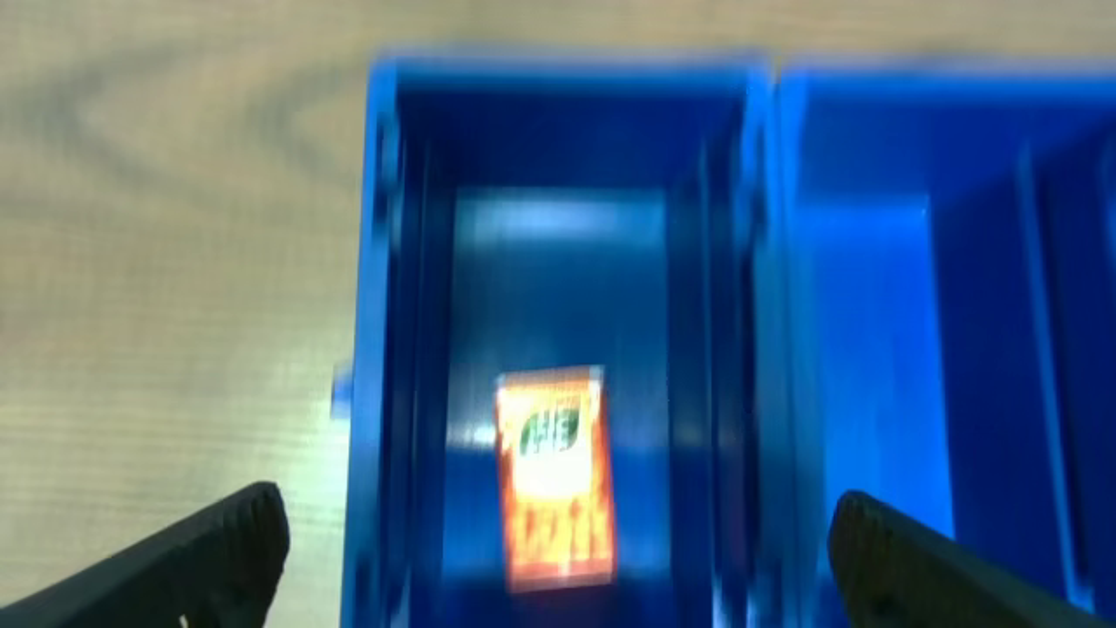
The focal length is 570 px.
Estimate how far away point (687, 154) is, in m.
0.175
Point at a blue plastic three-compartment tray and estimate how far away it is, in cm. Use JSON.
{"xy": [393, 262], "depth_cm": 13.4}
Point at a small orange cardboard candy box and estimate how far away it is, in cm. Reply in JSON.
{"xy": [557, 475], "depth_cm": 15.6}
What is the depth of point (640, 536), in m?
0.198
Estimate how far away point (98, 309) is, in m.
0.213
